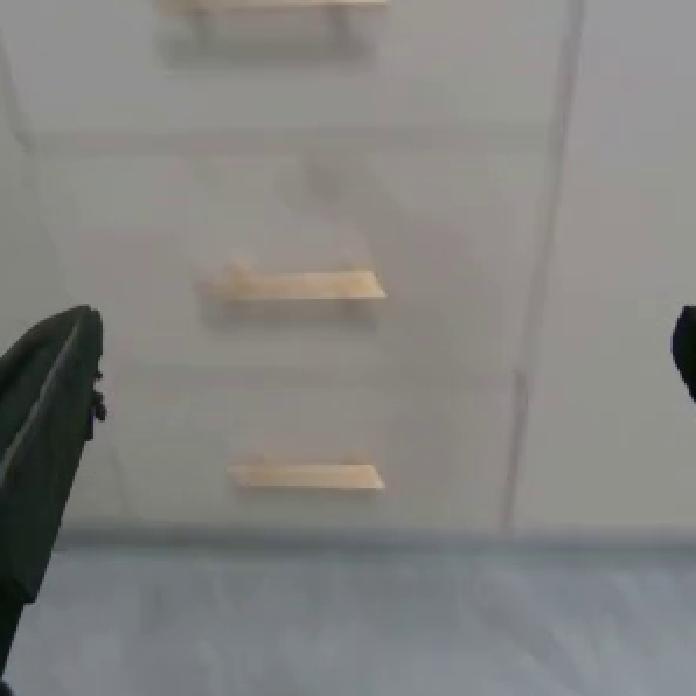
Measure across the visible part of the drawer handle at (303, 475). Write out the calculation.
Physical size: about 15.5 cm
Endpoints: (229, 474), (379, 478)
Size in the image = sqrt((379 - 229)^2 + (478 - 474)^2) = 150 px
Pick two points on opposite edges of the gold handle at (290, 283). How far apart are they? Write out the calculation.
Physical size: about 14.7 cm
Endpoints: (209, 283), (379, 283)
Size in the image = 379 - 209 = 170 px
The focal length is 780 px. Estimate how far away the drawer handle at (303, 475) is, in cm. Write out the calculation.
Distance from the camera = focal length * physical size / size in the image = 780 * 15.5 / 150 = 80.6 cm
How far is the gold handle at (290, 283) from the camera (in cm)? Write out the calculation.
Distance from the camera = focal length * physical size / size in the image = 780 * 14.7 / 170 = 67.4 cm
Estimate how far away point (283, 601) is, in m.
0.900
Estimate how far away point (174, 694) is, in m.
0.818
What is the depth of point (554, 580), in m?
0.910
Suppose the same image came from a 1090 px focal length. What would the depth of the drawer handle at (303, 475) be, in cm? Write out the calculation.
Distance from the camera = focal length * physical size / size in the image = 1090 * 15.5 / 150 = 112.6 cm
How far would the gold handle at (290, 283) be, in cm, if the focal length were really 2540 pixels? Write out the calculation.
Distance from the camera = focal length * physical size / size in the image = 2540 * 14.7 / 170 = 219.6 cm
